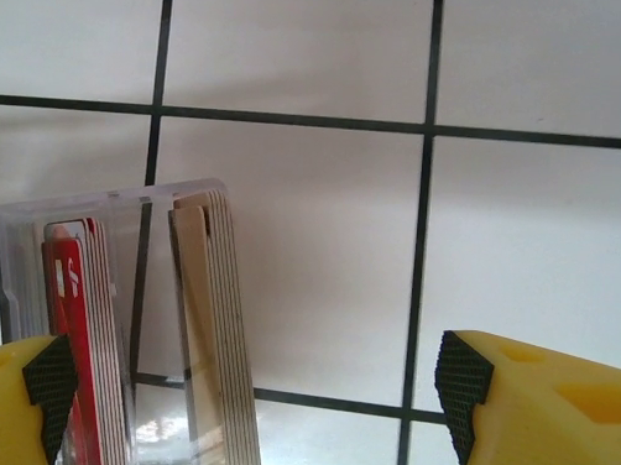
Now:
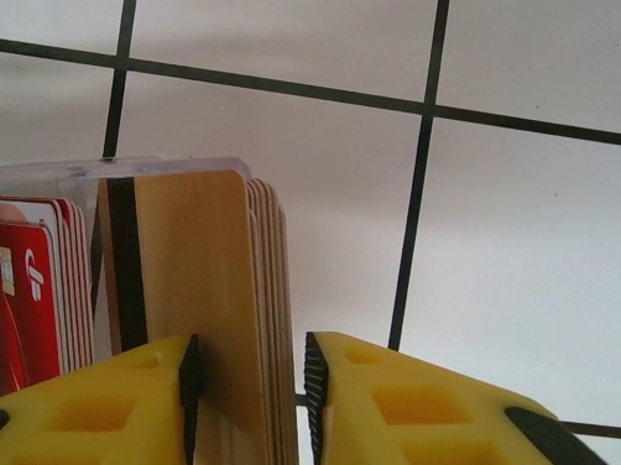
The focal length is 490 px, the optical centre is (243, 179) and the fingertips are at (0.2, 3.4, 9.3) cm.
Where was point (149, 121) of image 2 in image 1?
[180, 157]
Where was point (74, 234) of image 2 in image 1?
[97, 242]
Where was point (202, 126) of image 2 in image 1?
[225, 158]
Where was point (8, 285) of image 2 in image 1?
[60, 288]
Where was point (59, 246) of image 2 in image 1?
[87, 253]
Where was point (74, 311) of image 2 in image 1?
[102, 304]
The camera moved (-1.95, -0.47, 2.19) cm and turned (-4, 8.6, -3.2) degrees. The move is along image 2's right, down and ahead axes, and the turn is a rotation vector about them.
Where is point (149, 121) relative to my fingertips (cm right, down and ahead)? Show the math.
Same point in image 1: (180, 157)
Lens distortion: small
With the camera's turn undone = (180, 157) rotated by (4, -8.6, 3.2) degrees = (105, 116)
Shift in x = 105 - 149 = -44 px
Pixels from centre = 105 - 243 = -138 px
Depth = (focal length * move right - pixels from centre * move ahead) / shift = (490 * (-1.95) - (-138) * 2.19) / (-44) = (-955.5 - (-302.22)) / (-44) = -653.28 / (-44) = 14.8 cm
Right of the camera = (x - centre x) * depth / focal length = (149 - 243) * 14.8 / 490 = -2.8 cm
Down from the camera = (y - centre y) * depth / focal length = (121 - 179) * 14.8 / 490 = -1.8 cm
Offset = (right, down, depth) - fingertips = (-2.8, -1.8, 14.8) - (0.2, 3.4, 9.3) = (-3.0, -5.2, 5.5) cm
Would the fingertips close on that exact spot? no
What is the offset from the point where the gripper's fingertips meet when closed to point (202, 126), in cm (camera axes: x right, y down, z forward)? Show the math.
Same point in image 1: (225, 158)
Lens distortion: small
With the camera's turn undone = (225, 158) rotated by (4, -8.6, 3.2) degrees = (152, 120)
Shift in x = 152 - 202 = -50 px
Pixels from centre = 152 - 243 = -91 px
Depth = (focal length * move right - pixels from centre * move ahead) / shift = (490 * (-1.95) - (-91) * 2.19) / (-50) = (-955.5 - (-199.29)) / (-50) = -756.21 / (-50) = 15.1 cm
Right of the camera = (x - centre x) * depth / focal length = (202 - 243) * 15.1 / 490 = -1.3 cm
Down from the camera = (y - centre y) * depth / focal length = (126 - 179) * 15.1 / 490 = -1.6 cm
Offset = (right, down, depth) - fingertips = (-1.3, -1.6, 15.1) - (0.2, 3.4, 9.3) = (-1.5, -5.0, 5.8) cm
Would the fingertips close on that exact spot? no
